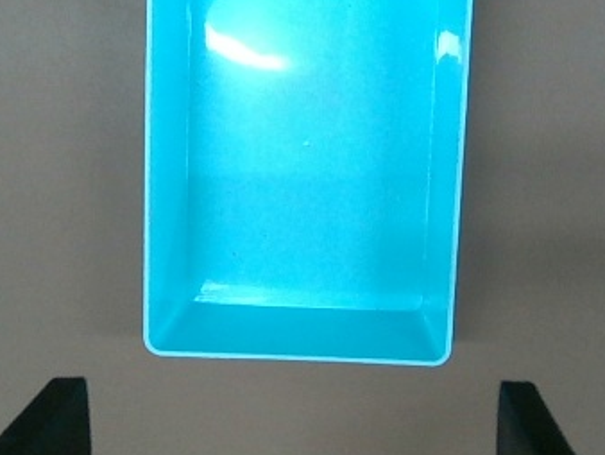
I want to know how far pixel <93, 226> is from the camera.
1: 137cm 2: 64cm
2
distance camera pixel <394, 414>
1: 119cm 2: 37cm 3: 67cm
3
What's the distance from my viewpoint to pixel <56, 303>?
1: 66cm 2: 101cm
1
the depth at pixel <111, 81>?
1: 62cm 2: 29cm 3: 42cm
1
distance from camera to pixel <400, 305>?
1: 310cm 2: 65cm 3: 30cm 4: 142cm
2
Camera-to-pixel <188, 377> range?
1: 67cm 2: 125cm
1
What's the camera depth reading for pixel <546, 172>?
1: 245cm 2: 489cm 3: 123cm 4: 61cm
4
